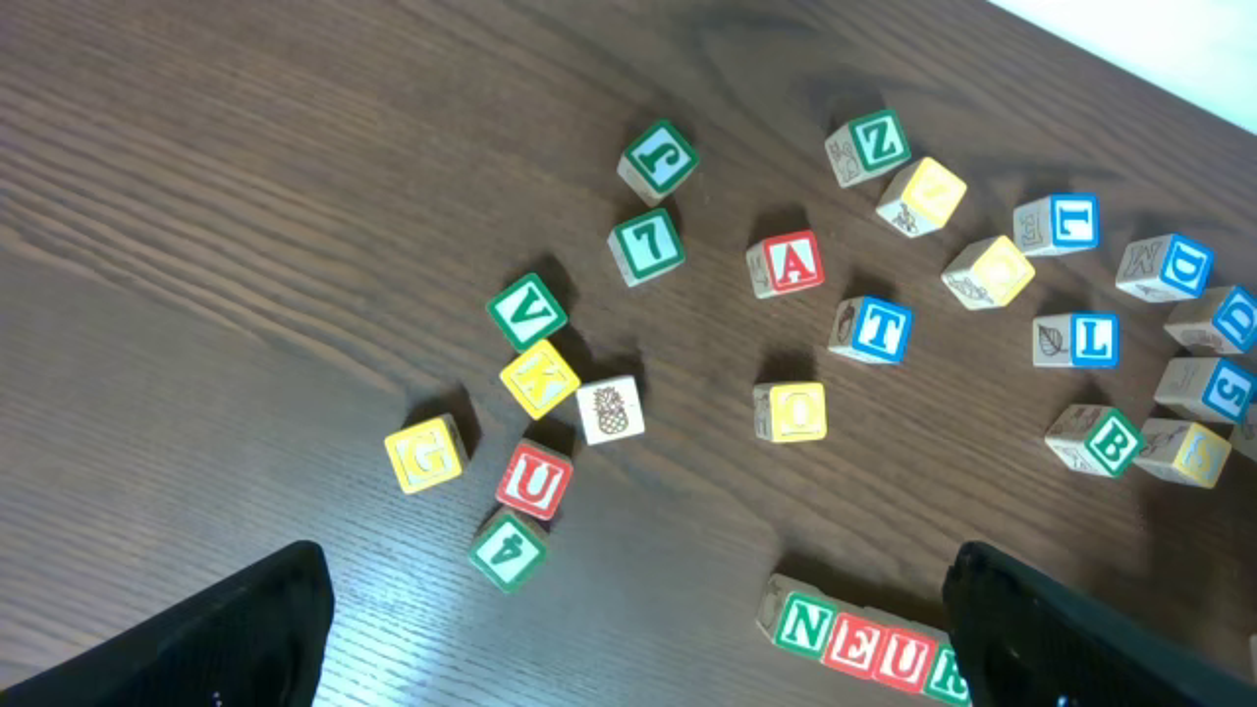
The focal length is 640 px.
(1) Determine whether the block at pixel (788, 264) is wider than 3in. True or false?
Solution: False
(2) What's the range from the camera to the block at pixel (788, 264)? Roughly is fine.
Solution: Its depth is about 13in.
